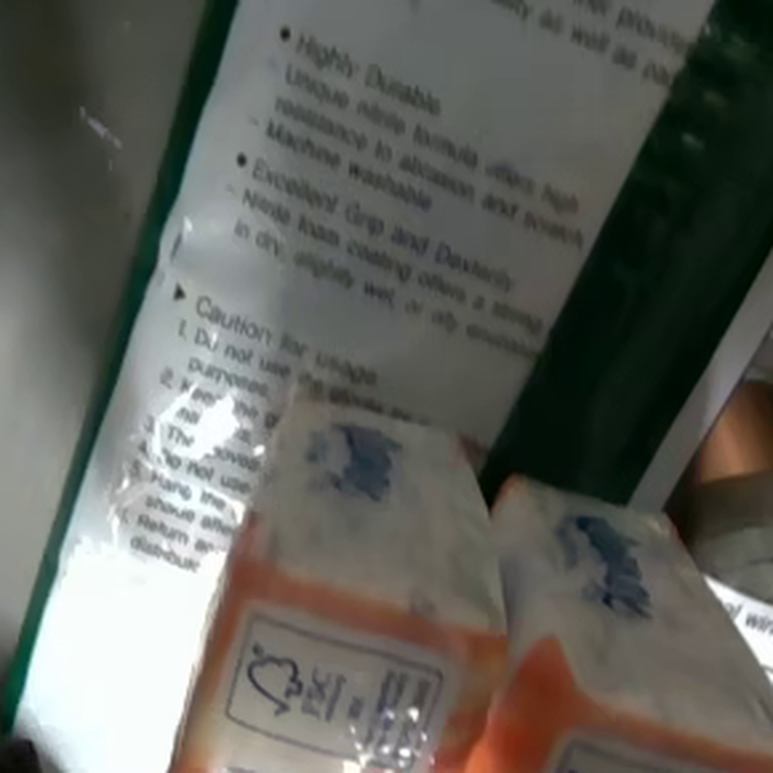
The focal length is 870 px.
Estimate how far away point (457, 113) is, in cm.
10.2
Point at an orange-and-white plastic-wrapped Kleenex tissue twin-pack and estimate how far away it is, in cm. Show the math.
Pixel: (358, 649)
Edges: (202, 671), (471, 747)
Apparent size = √((471 - 202)² + (747 - 671)²) = 280 px
Physical size ≈ 2.3 cm
Depth = focal length · physical size / apparent size = 870 · 2.3 / 280 = 7.1 cm
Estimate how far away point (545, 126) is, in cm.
10.2
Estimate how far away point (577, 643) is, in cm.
7.5
